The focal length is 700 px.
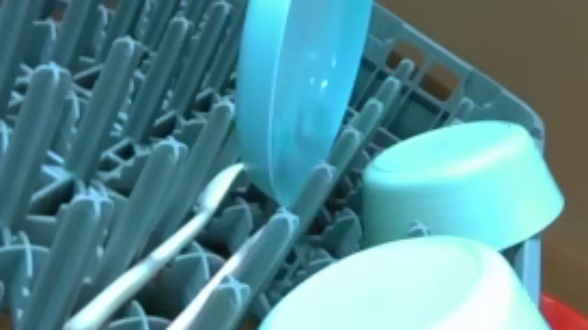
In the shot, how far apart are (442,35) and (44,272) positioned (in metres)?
0.41

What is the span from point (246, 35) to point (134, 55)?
0.197ft

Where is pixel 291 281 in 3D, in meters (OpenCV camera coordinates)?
(0.000, 0.062, 0.376)

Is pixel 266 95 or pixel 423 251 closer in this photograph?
pixel 423 251

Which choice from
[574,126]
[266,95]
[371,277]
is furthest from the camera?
[574,126]

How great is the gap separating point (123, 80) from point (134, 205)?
0.243 ft

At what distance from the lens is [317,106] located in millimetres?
414

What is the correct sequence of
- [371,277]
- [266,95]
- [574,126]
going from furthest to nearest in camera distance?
[574,126] → [266,95] → [371,277]

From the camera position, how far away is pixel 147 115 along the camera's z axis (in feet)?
1.40

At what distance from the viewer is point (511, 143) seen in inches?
14.11

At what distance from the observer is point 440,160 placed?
0.36m

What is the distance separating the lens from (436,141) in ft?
1.31

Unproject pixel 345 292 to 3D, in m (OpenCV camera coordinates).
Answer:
(0.020, 0.047, 0.258)

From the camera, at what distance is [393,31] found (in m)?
0.55

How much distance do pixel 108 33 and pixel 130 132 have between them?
0.303 ft

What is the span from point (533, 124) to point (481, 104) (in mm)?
46

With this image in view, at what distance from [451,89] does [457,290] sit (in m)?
0.35

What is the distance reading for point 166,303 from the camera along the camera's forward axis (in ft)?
1.07

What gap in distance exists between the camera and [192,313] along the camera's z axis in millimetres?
282

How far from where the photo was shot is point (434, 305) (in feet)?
0.75

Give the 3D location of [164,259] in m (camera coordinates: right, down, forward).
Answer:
(-0.054, 0.042, 0.319)
